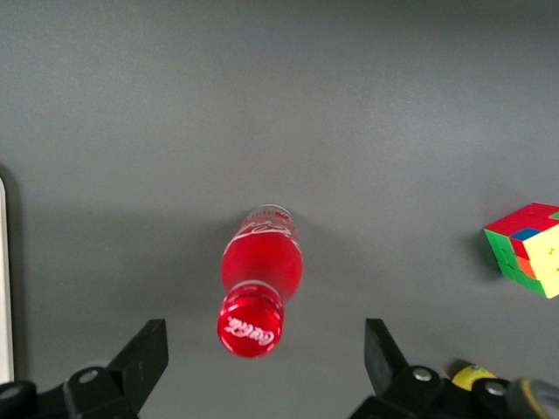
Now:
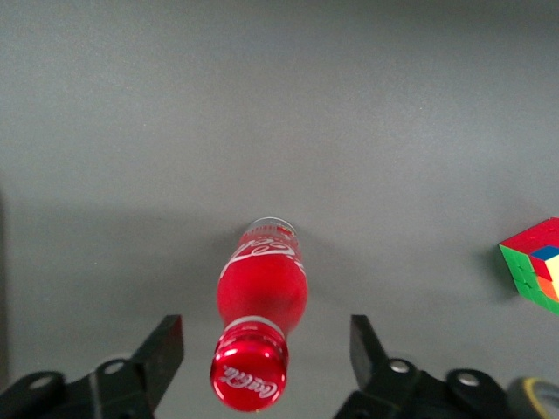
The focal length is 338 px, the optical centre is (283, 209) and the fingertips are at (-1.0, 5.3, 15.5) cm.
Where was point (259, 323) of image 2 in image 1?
[258, 285]
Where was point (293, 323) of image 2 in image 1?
[289, 290]
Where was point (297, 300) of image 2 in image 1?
[293, 271]
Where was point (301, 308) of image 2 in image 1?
[297, 280]
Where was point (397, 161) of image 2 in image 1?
[388, 151]
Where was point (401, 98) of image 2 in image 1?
[390, 92]
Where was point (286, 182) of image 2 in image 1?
[283, 172]
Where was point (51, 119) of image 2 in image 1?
[65, 114]
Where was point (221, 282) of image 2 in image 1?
[224, 257]
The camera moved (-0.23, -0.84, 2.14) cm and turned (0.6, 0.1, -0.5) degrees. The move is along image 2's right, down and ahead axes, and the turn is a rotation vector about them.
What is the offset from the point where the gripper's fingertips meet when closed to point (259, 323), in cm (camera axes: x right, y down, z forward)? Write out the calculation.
In image 1: (258, 285)
Lens distortion: small
Without the rotation = (258, 285) rotated by (-0.6, -0.1, 0.5) degrees = (257, 289)
Disparity in y = 289 - 323 = -34 px
Pixels from centre = 289 - 209 = 80 px
Depth = (focal length * move down - pixels from centre * move ahead) / disparity = (338 * (-0.84) - 80 * 2.14) / (-34) = (-283.92 - 171.2) / (-34) = -455.12 / (-34) = 13.4 cm
Right of the camera = (x - centre x) * depth / focal length = (259 - 283) * 13.4 / 338 = -1.0 cm
Down from the camera = (y - centre y) * depth / focal length = (323 - 209) * 13.4 / 338 = 4.5 cm
From the fingertips = (right, down, depth) - fingertips = (-1.0, 4.5, 13.4) - (-1.0, 5.3, 15.5) = (0.0, -0.8, -2.1) cm
Is that point where the fingertips would close? maybe
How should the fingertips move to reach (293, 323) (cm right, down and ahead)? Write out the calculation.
In image 1: (289, 290)
Lens distortion: small
Without the rotation = (289, 290) rotated by (-0.6, -0.1, 0.5) degrees = (288, 294)
Disparity in y = 294 - 323 = -29 px
Pixels from centre = 294 - 209 = 85 px
Depth = (focal length * move down - pixels from centre * move ahead) / disparity = (338 * (-0.84) - 85 * 2.14) / (-29) = (-283.92 - 181.9) / (-29) = -465.82 / (-29) = 16.1 cm
Right of the camera = (x - centre x) * depth / focal length = (293 - 283) * 16.1 / 338 = 0.5 cm
Down from the camera = (y - centre y) * depth / focal length = (323 - 209) * 16.1 / 338 = 5.4 cm
From the fingertips = (right, down, depth) - fingertips = (0.5, 5.4, 16.1) - (-1.0, 5.3, 15.5) = (1.5, 0.1, 0.6) cm
Is that point where the fingertips would close? maybe
